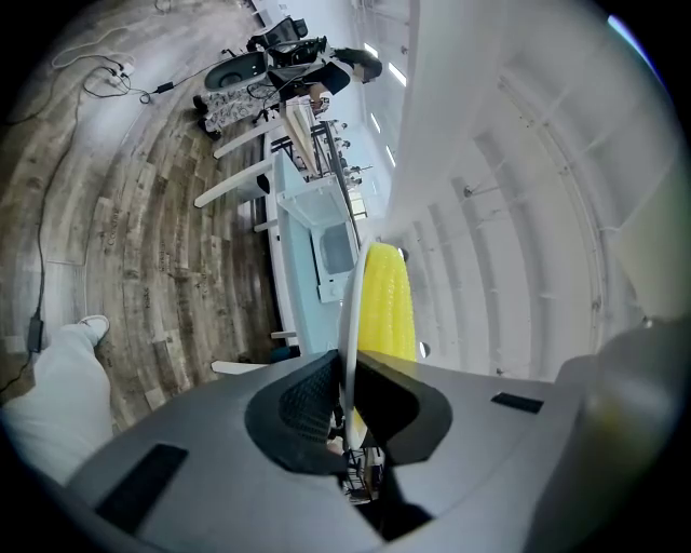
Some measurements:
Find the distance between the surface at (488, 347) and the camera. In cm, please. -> 318 centimeters.
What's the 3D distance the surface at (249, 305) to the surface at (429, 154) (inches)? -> 153 inches.
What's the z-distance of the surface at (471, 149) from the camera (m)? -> 2.27 meters.
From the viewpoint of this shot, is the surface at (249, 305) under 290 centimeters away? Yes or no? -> Yes.
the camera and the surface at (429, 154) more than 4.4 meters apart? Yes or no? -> No.
